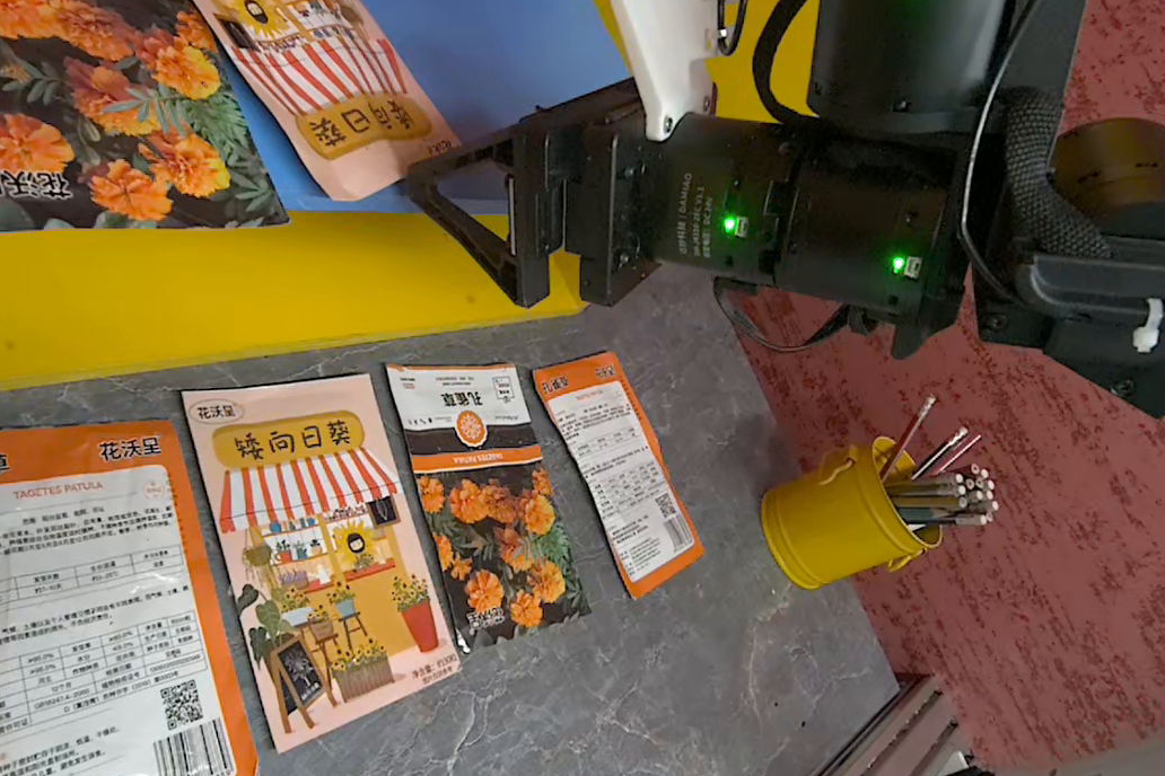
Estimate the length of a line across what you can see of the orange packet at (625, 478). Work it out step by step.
Actual size ≈ 17.3 cm
Edge pixels: (573, 361), (670, 577)
Size in pixels = √((670 - 573)² + (577 - 361)²) = 237 px
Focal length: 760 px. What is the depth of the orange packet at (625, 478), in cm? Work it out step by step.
Depth = focal length · actual size / size in pixels = 760 · 17.3 / 237 = 55.5 cm
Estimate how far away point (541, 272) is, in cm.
30.0
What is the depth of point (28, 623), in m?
0.31
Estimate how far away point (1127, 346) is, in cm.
22.7
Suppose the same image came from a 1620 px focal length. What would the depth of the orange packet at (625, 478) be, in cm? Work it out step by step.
Depth = focal length · actual size / size in pixels = 1620 · 17.3 / 237 = 118.3 cm
